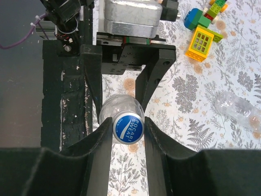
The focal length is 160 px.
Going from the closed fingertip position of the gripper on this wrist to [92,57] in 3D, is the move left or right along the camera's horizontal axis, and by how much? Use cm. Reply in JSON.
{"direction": "left", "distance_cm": 3.8}

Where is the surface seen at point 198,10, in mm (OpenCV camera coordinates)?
(231, -305, 541)

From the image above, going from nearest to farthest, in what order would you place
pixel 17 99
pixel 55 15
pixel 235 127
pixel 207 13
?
pixel 55 15, pixel 17 99, pixel 235 127, pixel 207 13

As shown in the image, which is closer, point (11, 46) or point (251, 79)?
point (11, 46)

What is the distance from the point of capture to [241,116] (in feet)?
1.69

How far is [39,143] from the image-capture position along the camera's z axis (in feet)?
1.44

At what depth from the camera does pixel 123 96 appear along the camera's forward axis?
0.21 m

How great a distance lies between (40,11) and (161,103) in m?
0.49

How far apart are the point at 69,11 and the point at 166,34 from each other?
315mm

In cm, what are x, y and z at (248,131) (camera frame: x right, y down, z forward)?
(38.1, 10.2, 51.3)

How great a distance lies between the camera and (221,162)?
1.28 inches

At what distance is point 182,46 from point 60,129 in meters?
0.47

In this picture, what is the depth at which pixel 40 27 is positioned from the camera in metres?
0.50

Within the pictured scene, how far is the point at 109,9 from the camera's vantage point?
0.11 metres

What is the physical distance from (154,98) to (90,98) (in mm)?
195

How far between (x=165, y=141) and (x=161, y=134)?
1.1 cm

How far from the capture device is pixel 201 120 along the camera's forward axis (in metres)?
0.50

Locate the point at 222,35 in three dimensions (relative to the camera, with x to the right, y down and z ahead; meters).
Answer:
(0.310, -0.216, 0.536)

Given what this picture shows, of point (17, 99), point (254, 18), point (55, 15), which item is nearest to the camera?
point (55, 15)

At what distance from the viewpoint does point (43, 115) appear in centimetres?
45.5

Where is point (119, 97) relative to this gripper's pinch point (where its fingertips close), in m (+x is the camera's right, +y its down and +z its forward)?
(-0.012, -0.022, 0.060)

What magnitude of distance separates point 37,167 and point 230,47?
0.68 metres

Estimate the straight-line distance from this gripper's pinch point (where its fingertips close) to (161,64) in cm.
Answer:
7.8

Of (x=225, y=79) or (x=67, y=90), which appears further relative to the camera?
(x=225, y=79)

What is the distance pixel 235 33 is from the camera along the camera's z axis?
0.58m

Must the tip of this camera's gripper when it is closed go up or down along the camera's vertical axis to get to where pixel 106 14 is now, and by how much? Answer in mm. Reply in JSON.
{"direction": "up", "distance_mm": 80}

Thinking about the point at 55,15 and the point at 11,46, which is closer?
the point at 55,15
